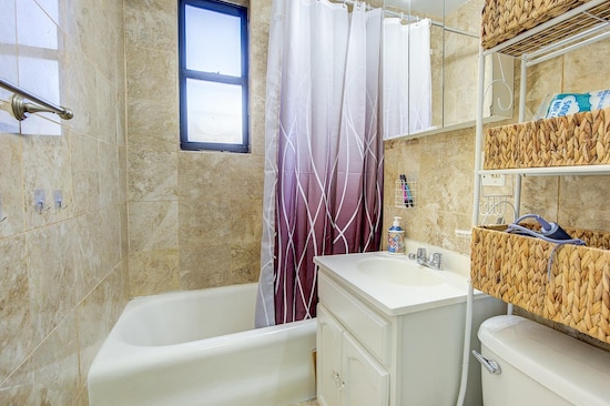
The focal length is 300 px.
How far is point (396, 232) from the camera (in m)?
1.458
